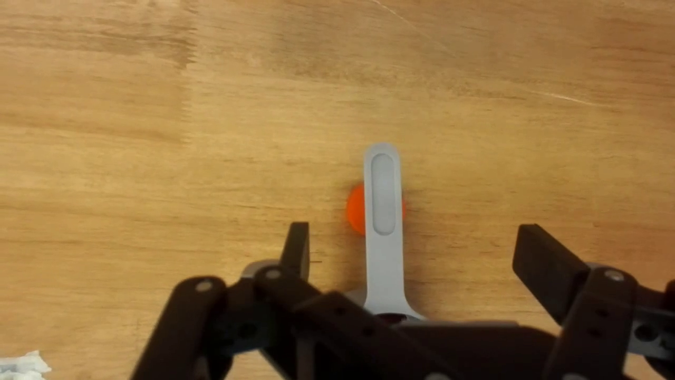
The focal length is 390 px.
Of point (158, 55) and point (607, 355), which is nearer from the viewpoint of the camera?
point (607, 355)

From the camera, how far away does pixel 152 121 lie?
23.4 centimetres

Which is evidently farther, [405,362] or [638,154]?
[638,154]

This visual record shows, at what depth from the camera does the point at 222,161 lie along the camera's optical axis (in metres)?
0.24

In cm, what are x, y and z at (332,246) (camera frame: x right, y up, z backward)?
(-0.4, -3.6, -25.3)

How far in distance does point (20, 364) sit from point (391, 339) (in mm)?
271

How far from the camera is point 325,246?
253 mm

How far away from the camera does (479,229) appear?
26.3 cm

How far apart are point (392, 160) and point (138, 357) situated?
7.98 inches

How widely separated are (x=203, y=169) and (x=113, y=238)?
0.227ft

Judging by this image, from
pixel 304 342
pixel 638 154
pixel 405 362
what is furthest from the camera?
pixel 638 154

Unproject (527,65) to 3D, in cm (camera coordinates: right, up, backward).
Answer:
(12.4, 8.4, -25.6)

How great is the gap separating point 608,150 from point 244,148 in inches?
9.70

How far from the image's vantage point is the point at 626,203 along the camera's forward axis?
27.3 cm

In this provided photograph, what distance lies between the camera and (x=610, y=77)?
0.863 ft

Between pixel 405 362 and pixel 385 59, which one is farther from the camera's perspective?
pixel 385 59

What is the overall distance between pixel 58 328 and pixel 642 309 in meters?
0.29

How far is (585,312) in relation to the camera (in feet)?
0.30

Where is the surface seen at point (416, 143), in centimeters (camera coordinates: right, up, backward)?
(5.1, 3.1, -25.3)

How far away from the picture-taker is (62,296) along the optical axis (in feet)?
0.78

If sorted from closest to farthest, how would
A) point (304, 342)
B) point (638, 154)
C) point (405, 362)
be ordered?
point (405, 362)
point (304, 342)
point (638, 154)

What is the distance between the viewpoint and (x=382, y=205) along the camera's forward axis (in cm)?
19.7

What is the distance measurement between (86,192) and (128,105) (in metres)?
0.06
